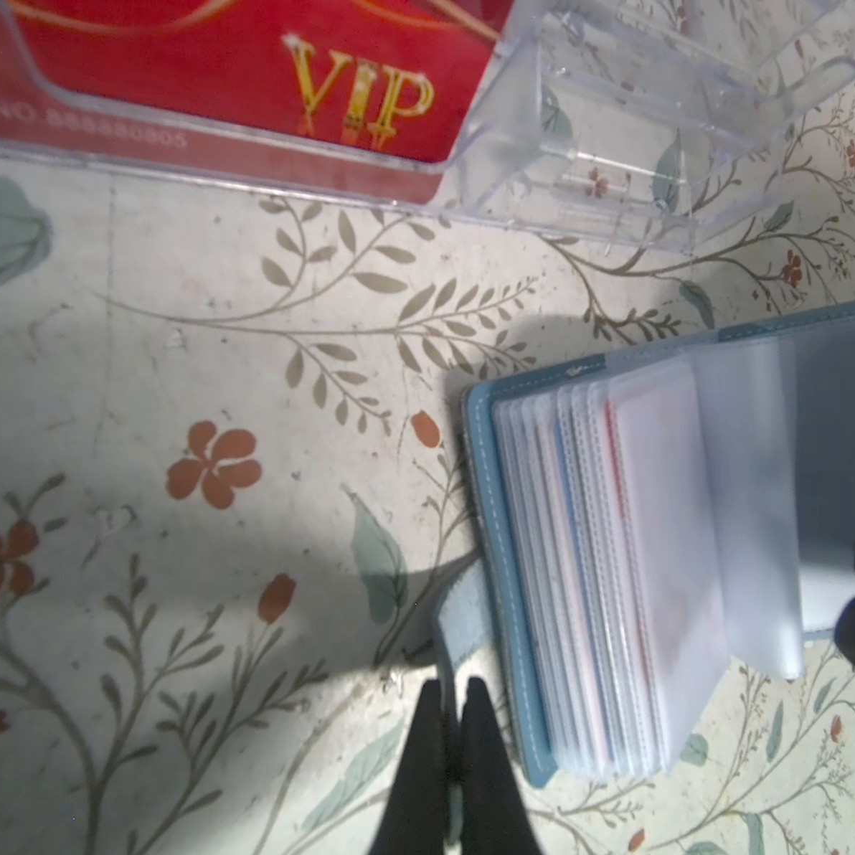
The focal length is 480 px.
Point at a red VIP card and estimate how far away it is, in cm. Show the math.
Pixel: (356, 73)
Opposite edges: (48, 81), (479, 81)
Span in the image = 479 - 48 = 431 px
Real span ~ 7.3 cm
Depth = focal length * real span / span in the image = 480 * 7.3 / 431 = 8.1 cm
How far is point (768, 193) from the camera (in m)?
0.206
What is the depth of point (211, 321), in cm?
9.7
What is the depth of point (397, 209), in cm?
11.8
